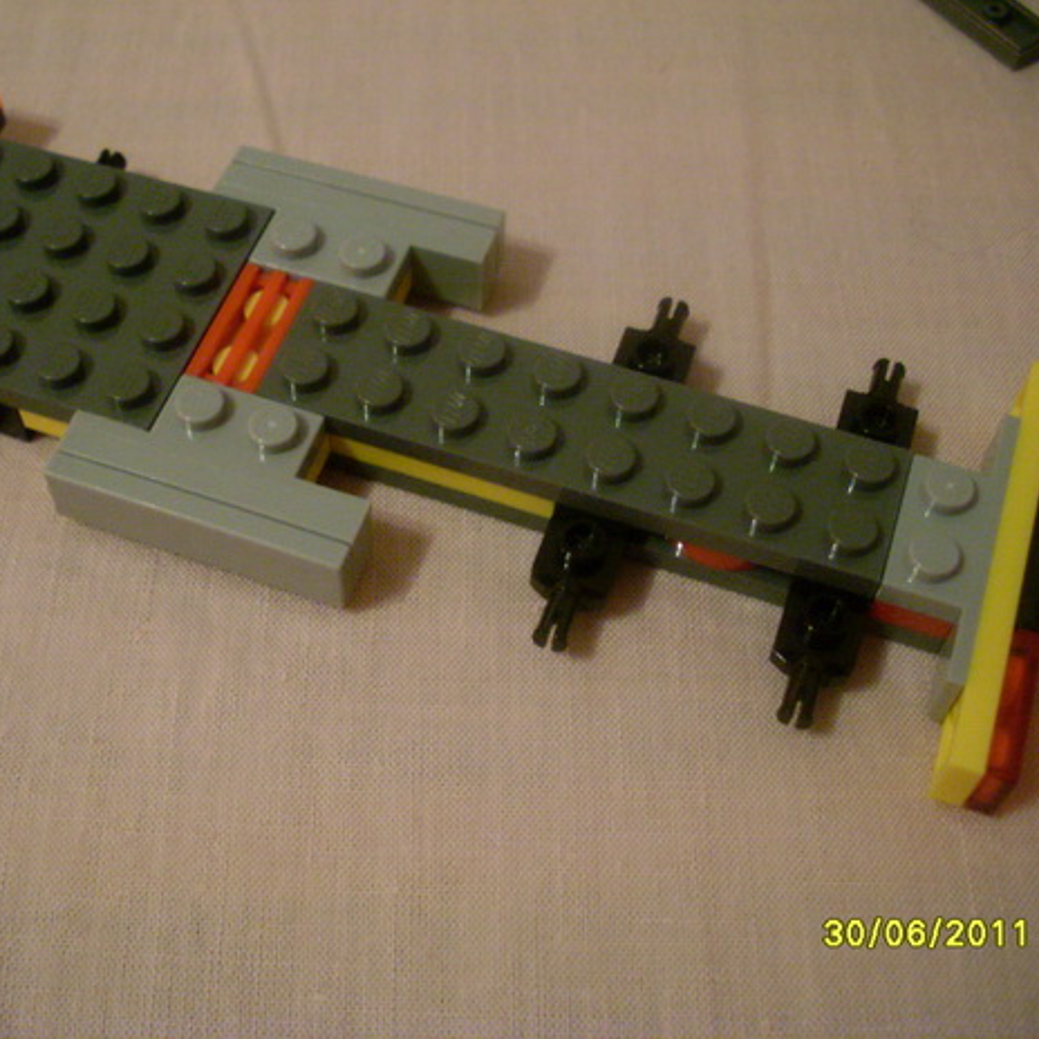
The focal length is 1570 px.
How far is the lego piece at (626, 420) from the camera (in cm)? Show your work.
Endpoints: (285, 342), (894, 527)
Physical span ≈ 6.4 cm
Span in the image = √((894 - 285)² + (527 - 342)²) = 636 px
Depth = focal length · physical span / span in the image = 1570 · 6.4 / 636 = 15.8 cm
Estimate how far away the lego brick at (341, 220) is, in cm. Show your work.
Endpoints: (214, 191), (498, 262)
Physical span ≈ 3.3 cm
Span in the image = √((498 - 214)² + (262 - 191)²) = 293 px
Depth = focal length · physical span / span in the image = 1570 · 3.3 / 293 = 17.7 cm
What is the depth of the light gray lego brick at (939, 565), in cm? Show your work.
Endpoints: (1005, 416), (941, 718)
Physical span ≈ 3.0 cm
Span in the image = √((1005 - 941)² + (718 - 416)²) = 309 px
Depth = focal length · physical span / span in the image = 1570 · 3.0 / 309 = 15.2 cm
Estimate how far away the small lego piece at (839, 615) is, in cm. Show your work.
Endpoints: (899, 362), (793, 727)
Physical span ≈ 3.7 cm
Span in the image = √((899 - 793)² + (727 - 362)²) = 380 px
Depth = focal length · physical span / span in the image = 1570 · 3.7 / 380 = 15.3 cm
